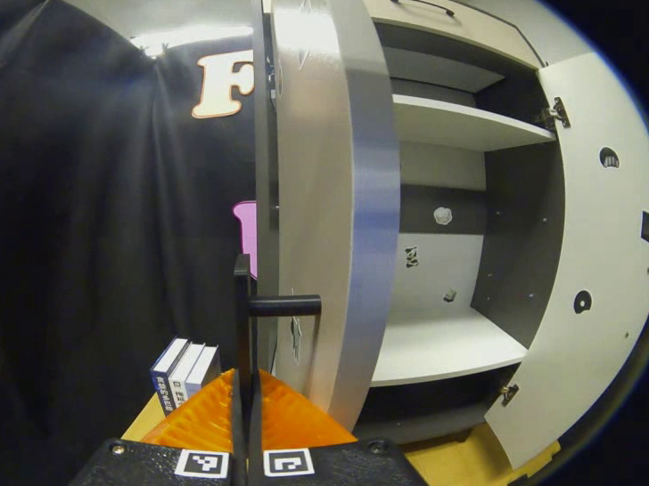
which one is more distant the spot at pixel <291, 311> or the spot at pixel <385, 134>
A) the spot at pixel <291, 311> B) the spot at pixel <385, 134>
A
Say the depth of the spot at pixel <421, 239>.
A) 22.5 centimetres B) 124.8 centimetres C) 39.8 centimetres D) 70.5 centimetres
A
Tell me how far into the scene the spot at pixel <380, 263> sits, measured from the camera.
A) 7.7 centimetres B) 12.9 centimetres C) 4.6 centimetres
A
